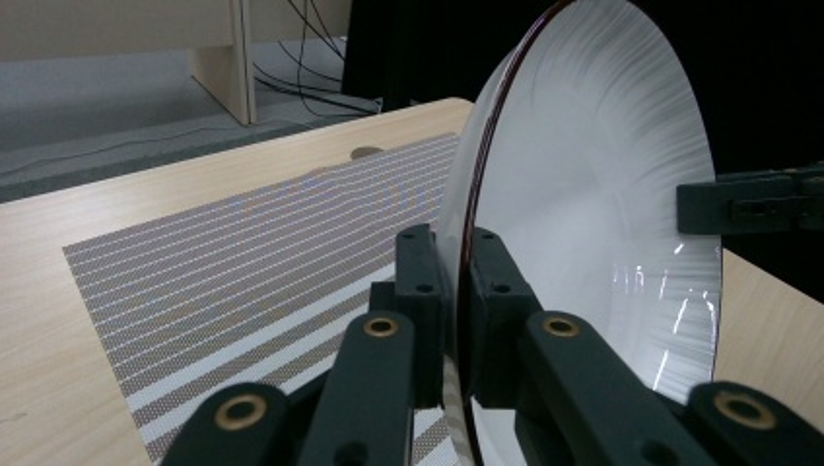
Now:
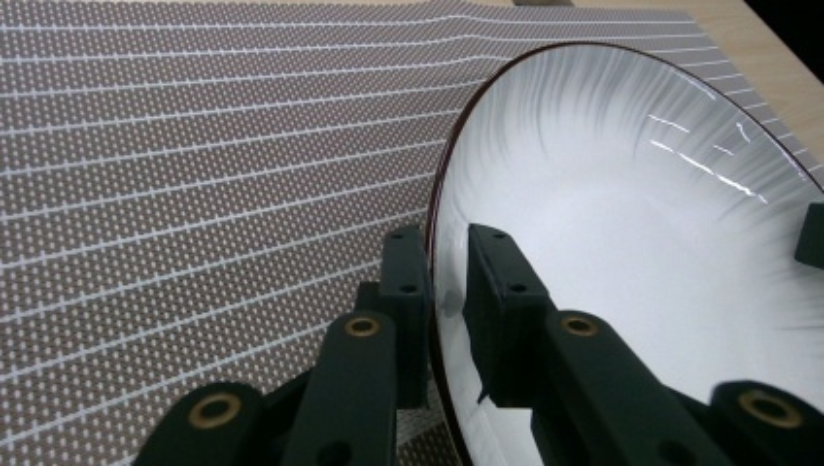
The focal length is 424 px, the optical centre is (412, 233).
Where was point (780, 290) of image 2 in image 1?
hidden
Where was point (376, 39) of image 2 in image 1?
[291, 196]
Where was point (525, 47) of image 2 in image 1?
[363, 178]
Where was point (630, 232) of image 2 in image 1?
hidden
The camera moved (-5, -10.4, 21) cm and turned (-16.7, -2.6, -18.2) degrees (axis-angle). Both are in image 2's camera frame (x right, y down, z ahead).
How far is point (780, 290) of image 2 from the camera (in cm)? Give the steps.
In image 1: hidden, so can't triangulate
Depth by eye ≈ 16.7 cm
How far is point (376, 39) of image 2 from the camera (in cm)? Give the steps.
In image 1: (291, 196)
Lens distortion: small
Without the rotation = (291, 196) rotated by (16.7, 2.6, 18.2) degrees = (341, 31)
Parallax in x = 341 - 376 = -35 px
Pixels from centre = 341 - 412 = -71 px
Depth = (focal length · move right - pixels from centre · move ahead) / parallax = (424 · (-5) - (-71) · 21) / (-35) = (-2120 - (-1491)) / (-35) = -629 / (-35) = 18.0 cm
